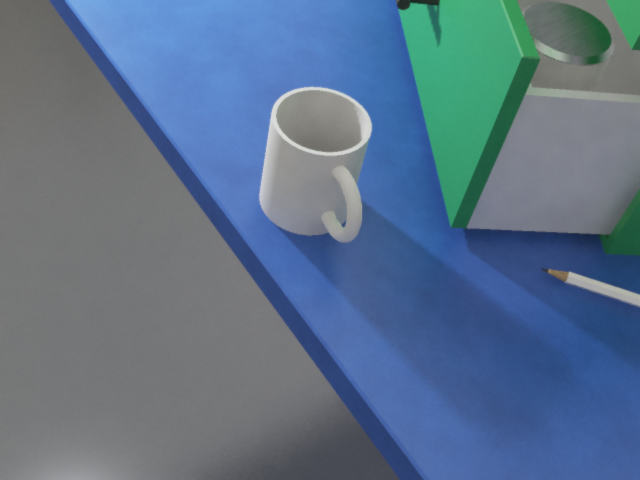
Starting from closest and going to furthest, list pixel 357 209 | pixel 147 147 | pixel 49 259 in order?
pixel 357 209 < pixel 49 259 < pixel 147 147

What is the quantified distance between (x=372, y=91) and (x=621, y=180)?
0.23m

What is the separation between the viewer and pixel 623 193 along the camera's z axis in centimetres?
60.4

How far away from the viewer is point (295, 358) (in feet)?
4.48

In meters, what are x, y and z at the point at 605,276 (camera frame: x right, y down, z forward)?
(0.212, 0.027, 0.620)

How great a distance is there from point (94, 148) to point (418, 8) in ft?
3.35

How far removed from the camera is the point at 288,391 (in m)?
1.32

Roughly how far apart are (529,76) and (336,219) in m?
0.16

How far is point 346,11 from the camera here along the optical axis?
0.79 meters

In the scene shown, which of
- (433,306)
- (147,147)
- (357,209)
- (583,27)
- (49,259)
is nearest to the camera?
(357,209)

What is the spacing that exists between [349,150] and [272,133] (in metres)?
0.05

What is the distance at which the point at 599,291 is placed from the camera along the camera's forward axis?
60.2 centimetres

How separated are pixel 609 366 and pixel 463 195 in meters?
0.15

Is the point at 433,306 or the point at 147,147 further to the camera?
the point at 147,147

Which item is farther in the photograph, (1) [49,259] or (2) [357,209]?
(1) [49,259]

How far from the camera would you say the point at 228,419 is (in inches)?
50.25

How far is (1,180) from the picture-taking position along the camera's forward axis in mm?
1514

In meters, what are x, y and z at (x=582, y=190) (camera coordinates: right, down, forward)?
(0.188, -0.035, 0.598)

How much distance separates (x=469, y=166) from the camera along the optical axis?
0.58 metres

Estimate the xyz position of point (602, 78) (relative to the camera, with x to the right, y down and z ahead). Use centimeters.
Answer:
(24.7, -14.1, 72.9)

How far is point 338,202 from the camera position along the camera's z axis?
1.913ft

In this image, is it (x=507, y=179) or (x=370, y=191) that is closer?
(x=507, y=179)

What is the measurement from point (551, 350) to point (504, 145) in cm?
14.3
